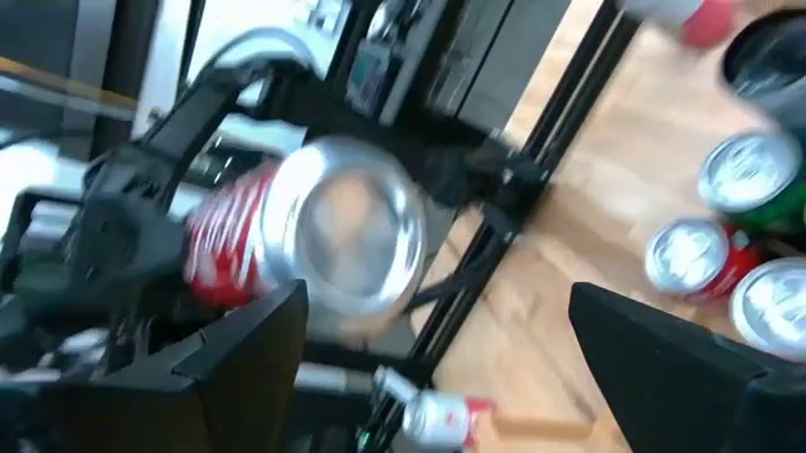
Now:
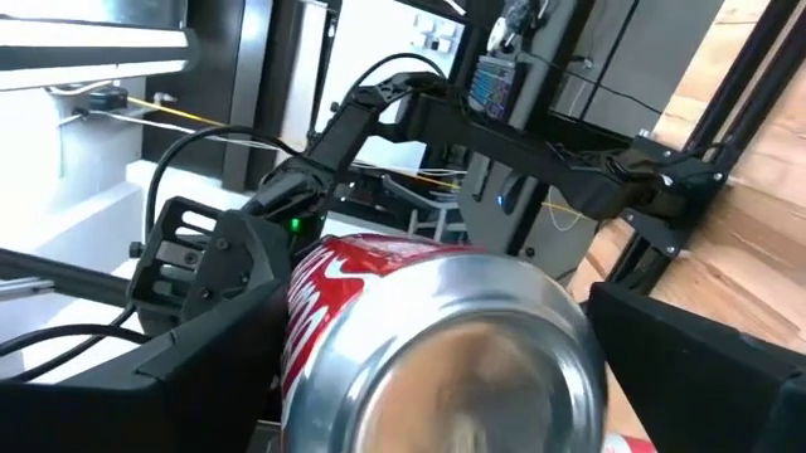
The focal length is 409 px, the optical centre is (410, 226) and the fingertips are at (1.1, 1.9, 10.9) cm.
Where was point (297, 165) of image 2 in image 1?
[132, 155]
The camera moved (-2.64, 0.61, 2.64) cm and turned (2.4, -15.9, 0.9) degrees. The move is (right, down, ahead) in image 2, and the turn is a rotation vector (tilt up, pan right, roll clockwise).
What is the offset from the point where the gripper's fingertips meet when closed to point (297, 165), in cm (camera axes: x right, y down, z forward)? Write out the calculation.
Match in image 1: (132, 155)
Lens distortion: small, but the shift is too small to rely on once the turn is undone
Depth by eye: about 34.4 cm
Right of the camera = (x - centre x) * depth / focal length = (297 - 410) * 34.4 / 409 = -9.5 cm
Down from the camera = (y - centre y) * depth / focal length = (165 - 226) * 34.4 / 409 = -5.1 cm
Offset = (right, down, depth) - fingertips = (-9.5, -5.1, 34.4) - (1.1, 1.9, 10.9) = (-10.6, -7.0, 23.5) cm
Between the fingers? no
